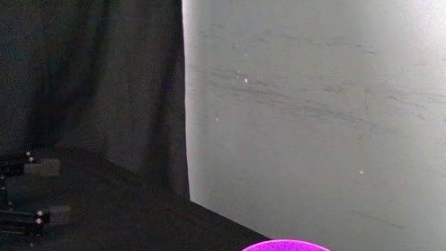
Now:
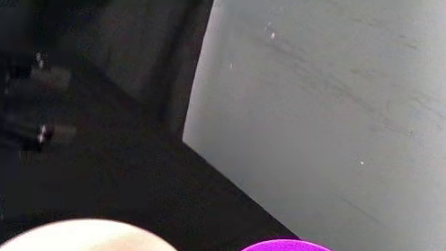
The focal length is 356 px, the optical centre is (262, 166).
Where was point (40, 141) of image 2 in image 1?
[39, 224]
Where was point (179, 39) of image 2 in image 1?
[163, 108]
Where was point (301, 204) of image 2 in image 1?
[318, 229]
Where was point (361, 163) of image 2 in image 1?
[360, 172]
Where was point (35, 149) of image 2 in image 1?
[38, 234]
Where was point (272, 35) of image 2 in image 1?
[245, 80]
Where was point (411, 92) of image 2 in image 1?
[384, 92]
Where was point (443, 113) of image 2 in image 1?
[420, 103]
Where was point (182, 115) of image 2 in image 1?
[184, 176]
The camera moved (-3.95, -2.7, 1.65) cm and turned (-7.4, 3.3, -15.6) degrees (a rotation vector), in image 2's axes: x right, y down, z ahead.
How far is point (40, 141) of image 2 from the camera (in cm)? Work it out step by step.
Match in image 1: (39, 224)
Lens distortion: small
Without the rotation = (39, 224) rotated by (7.4, -3.3, 15.6) degrees = (8, 112)
Parallax in x = 8 - 40 = -32 px
Pixels from centre = 8 - 262 = -254 px
Depth = (focal length * move right - pixels from centre * move ahead) / parallax = (356 * (-3.95) - (-254) * 1.65) / (-32) = (-1406.2 - (-419.1)) / (-32) = -987.1 / (-32) = 30.8 cm
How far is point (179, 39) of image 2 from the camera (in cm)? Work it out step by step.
Match in image 1: (163, 108)
Lens distortion: small
Without the rotation = (163, 108) rotated by (7.4, -3.3, 15.6) degrees = (164, 30)
Parallax in x = 164 - 179 = -15 px
Pixels from centre = 164 - 262 = -98 px
Depth = (focal length * move right - pixels from centre * move ahead) / parallax = (356 * (-3.95) - (-98) * 1.65) / (-15) = (-1406.2 - (-161.7)) / (-15) = -1244.5 / (-15) = 83.0 cm
